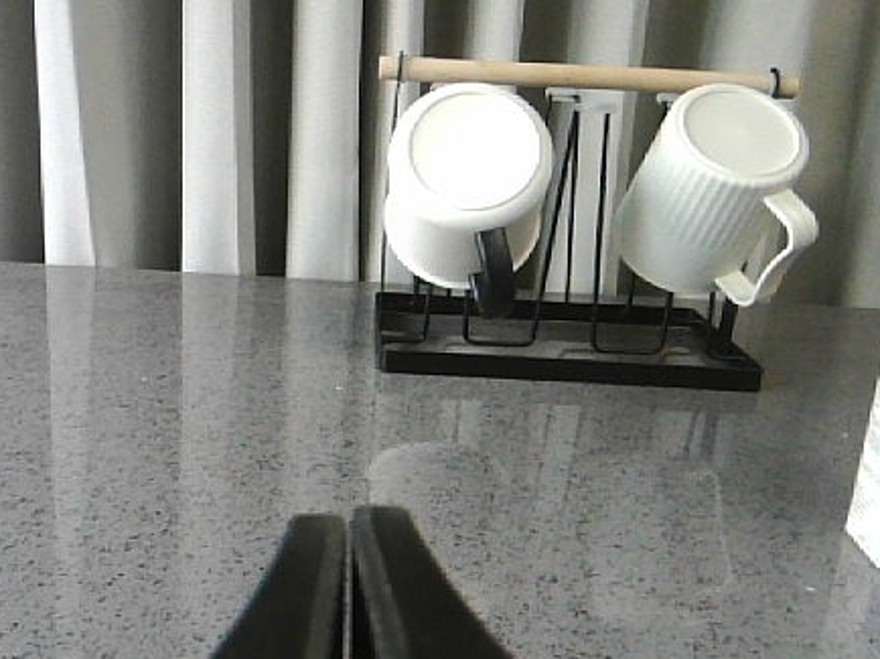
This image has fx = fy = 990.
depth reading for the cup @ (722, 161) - 51.9 centimetres.
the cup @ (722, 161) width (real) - 9.8 centimetres.
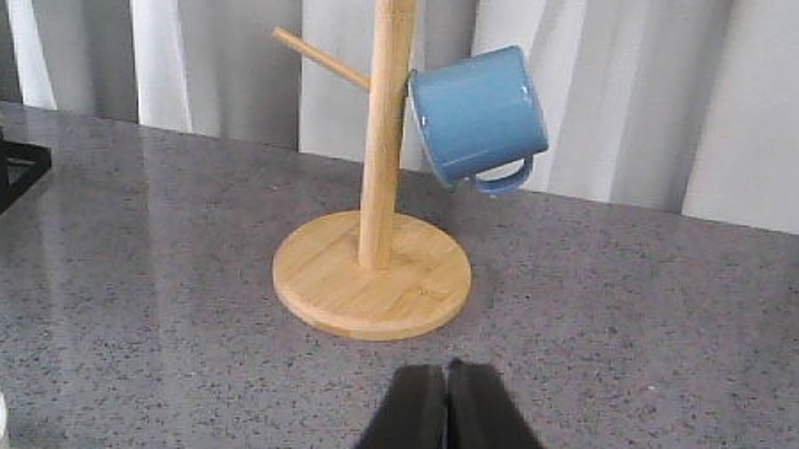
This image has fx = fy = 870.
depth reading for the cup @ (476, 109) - 49.0 centimetres.
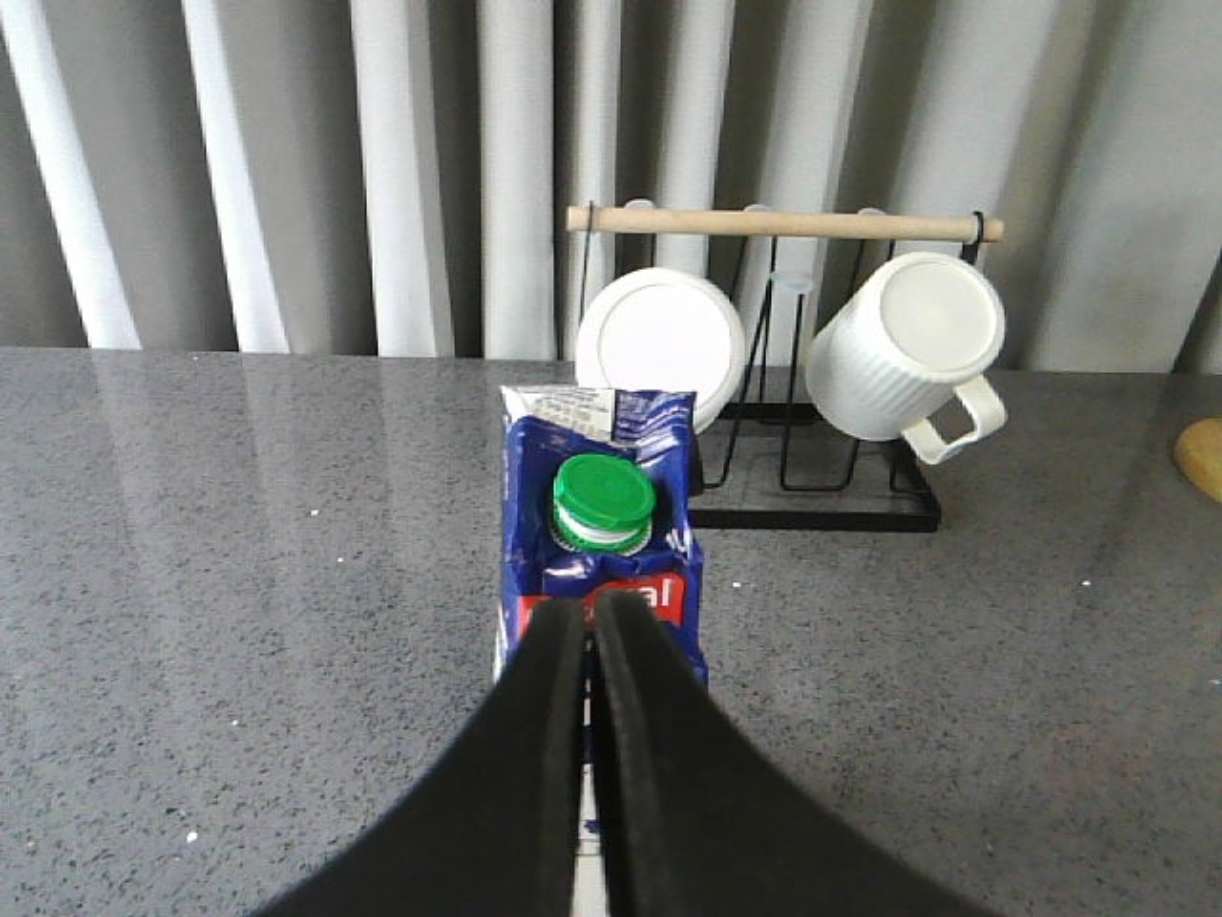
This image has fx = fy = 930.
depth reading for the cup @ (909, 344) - 47.9 centimetres.
